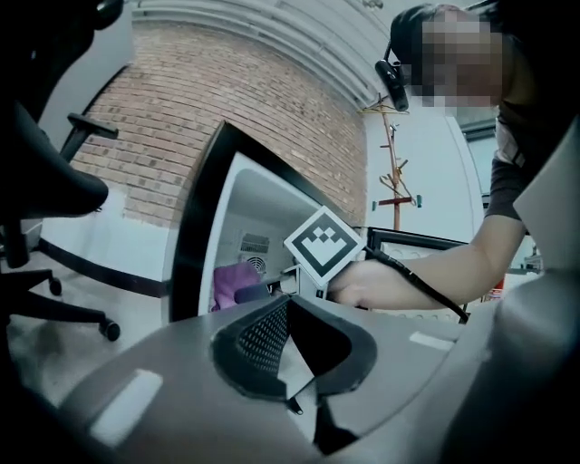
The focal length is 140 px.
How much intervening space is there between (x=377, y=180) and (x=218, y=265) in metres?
1.718

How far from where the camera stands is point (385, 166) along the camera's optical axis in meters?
1.287

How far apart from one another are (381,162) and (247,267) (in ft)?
5.970

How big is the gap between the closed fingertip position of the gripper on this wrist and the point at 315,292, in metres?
0.033

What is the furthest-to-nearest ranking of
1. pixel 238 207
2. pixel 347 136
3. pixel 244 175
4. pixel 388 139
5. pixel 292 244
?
1. pixel 347 136
2. pixel 388 139
3. pixel 238 207
4. pixel 292 244
5. pixel 244 175

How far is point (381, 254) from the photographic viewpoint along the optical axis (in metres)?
0.148

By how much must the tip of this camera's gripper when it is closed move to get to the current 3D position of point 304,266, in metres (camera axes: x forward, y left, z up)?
(0.026, -0.007, 0.017)

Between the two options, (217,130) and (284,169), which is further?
(284,169)

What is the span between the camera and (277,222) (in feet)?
1.258

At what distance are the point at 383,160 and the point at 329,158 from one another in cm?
78.4

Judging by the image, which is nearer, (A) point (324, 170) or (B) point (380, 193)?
(A) point (324, 170)

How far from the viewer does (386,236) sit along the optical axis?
1.060 feet

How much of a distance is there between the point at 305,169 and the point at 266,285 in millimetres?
991

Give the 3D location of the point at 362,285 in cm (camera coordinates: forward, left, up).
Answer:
(14.1, -8.5, -6.3)

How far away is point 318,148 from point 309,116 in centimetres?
32.6

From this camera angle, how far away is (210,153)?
83 millimetres

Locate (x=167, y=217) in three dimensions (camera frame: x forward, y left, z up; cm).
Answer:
(55.2, 61.0, 7.1)

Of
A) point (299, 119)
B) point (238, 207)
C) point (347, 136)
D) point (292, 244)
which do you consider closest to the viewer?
point (292, 244)

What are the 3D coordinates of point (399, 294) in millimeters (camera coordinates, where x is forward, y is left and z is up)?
(126, -128, -74)

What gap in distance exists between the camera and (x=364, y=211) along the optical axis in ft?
4.635

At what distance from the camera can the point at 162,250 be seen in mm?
528

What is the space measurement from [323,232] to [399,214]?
724 mm

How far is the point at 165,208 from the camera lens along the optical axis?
0.546m

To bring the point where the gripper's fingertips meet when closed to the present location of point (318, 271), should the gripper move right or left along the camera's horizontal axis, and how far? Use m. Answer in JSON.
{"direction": "right", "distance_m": 0.021}

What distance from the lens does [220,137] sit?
0.086 meters

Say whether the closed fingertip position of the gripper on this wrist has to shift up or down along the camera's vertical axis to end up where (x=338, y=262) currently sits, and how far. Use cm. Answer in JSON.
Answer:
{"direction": "up", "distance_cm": 2.3}

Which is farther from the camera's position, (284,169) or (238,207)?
(238,207)
